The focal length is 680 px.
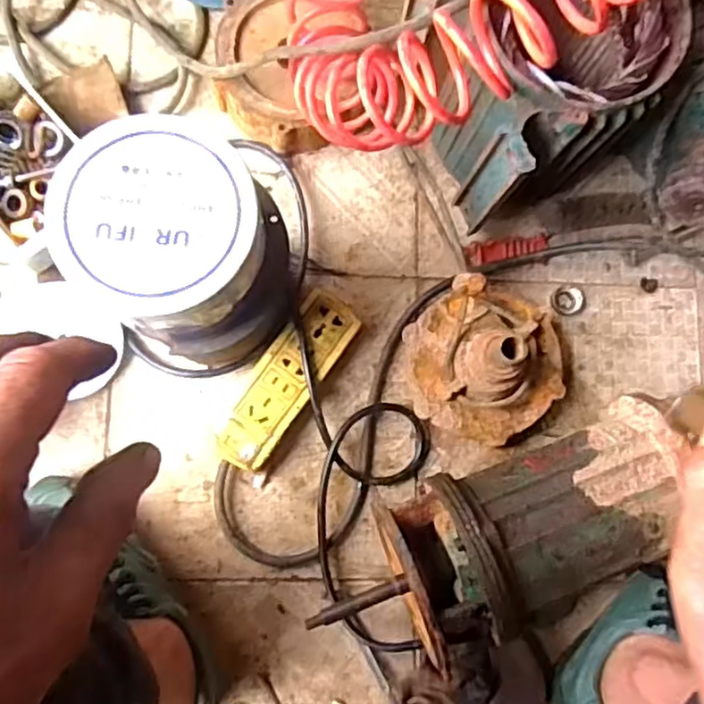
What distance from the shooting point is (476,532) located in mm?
530

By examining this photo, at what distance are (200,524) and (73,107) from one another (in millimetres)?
437

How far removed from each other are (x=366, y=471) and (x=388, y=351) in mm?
123

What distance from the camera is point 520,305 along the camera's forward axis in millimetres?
674

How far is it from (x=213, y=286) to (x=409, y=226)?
347 mm

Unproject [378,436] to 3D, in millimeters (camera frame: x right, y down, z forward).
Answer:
(27, 85, 681)

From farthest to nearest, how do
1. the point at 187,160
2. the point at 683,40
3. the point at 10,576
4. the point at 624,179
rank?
the point at 624,179, the point at 683,40, the point at 187,160, the point at 10,576

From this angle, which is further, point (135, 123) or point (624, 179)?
point (624, 179)

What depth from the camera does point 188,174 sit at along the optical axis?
1.357 feet

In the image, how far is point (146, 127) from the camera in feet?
1.378

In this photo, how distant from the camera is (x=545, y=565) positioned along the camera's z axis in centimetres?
54.1

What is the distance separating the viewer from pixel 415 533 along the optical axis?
1.961ft

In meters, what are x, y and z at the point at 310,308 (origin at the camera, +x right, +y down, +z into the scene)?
(-0.041, -0.042, 0.661)

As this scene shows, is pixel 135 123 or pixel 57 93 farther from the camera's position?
pixel 57 93

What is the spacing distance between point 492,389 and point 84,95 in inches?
19.75

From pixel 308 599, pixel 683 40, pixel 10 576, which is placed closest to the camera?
pixel 10 576

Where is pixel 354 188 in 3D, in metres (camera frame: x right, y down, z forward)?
(0.002, -0.173, 0.713)

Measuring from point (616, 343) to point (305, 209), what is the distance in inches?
14.01

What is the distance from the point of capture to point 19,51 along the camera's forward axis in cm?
69.0

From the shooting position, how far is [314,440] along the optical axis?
26.55 inches

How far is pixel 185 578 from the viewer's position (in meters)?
0.644

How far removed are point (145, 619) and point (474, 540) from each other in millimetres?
266

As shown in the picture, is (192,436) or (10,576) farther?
(192,436)
